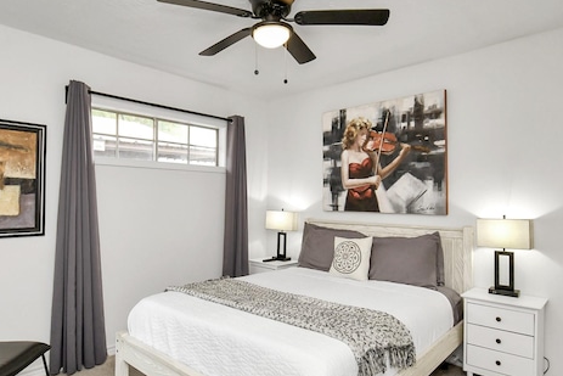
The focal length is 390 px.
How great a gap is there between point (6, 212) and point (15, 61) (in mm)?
1146

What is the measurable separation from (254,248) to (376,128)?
2.00m

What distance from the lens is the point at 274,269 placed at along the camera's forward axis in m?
4.16

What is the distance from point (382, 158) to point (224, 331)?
2.47 metres

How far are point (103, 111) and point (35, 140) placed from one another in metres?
0.72

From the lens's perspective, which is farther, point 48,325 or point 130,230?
point 130,230

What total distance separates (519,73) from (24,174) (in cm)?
391

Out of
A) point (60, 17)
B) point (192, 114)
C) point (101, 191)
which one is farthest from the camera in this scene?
point (192, 114)

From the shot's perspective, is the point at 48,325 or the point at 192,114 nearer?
the point at 48,325

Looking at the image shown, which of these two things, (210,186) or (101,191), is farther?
(210,186)

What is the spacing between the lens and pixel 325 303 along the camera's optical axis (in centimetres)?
256

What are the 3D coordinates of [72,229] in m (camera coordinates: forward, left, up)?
(2.96, 1.67, -0.33)

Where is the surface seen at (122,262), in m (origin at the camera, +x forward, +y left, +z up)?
(3.42, 1.46, -0.68)

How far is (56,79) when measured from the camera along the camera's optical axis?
3.05 m

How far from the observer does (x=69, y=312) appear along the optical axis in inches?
115

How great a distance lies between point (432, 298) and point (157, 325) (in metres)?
1.93

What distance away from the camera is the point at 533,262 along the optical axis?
10.2 feet

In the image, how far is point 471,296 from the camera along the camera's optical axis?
298cm

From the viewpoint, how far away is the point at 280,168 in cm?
477

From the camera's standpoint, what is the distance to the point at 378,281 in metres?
3.34

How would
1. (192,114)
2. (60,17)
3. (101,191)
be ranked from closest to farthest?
1. (60,17)
2. (101,191)
3. (192,114)

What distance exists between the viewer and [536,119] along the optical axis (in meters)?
3.12

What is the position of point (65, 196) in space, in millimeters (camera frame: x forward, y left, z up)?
(2981, 1741, -69)
